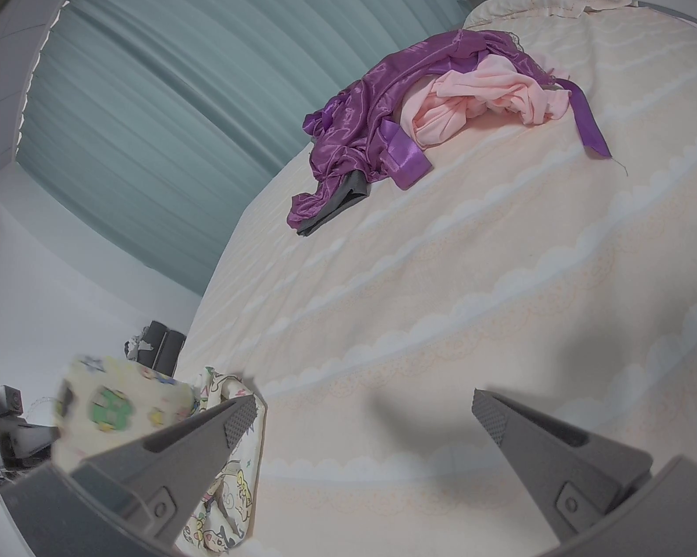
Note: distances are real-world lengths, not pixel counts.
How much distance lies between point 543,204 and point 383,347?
0.15 m

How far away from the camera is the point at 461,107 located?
198 millimetres

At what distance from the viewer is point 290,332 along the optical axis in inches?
9.45

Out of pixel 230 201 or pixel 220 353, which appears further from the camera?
pixel 230 201

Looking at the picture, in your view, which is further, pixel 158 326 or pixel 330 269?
pixel 158 326

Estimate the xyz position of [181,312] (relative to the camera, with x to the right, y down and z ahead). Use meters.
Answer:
(-1.566, 0.305, 1.837)

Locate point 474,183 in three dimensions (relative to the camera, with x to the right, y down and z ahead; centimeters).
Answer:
(10.8, -8.4, 17.2)

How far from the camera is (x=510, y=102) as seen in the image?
152 millimetres

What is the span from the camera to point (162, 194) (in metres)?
1.39

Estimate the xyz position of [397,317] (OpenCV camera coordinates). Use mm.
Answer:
(35, 28, 156)

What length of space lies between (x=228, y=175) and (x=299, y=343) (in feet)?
5.32

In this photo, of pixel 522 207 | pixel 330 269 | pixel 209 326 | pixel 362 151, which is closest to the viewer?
pixel 522 207

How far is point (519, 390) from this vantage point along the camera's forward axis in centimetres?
8.2

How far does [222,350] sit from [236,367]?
3.82 inches

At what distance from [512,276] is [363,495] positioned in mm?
155

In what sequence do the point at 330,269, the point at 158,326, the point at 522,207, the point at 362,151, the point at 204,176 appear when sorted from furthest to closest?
the point at 158,326 > the point at 204,176 > the point at 362,151 > the point at 330,269 > the point at 522,207

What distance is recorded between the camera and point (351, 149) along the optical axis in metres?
0.30

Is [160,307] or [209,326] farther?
[160,307]

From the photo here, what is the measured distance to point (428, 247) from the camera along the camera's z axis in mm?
172

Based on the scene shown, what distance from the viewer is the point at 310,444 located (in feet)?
0.47

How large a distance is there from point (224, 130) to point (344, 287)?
1550 mm

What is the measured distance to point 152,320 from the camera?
1588 mm

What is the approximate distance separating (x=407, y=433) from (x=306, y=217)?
33.1 cm
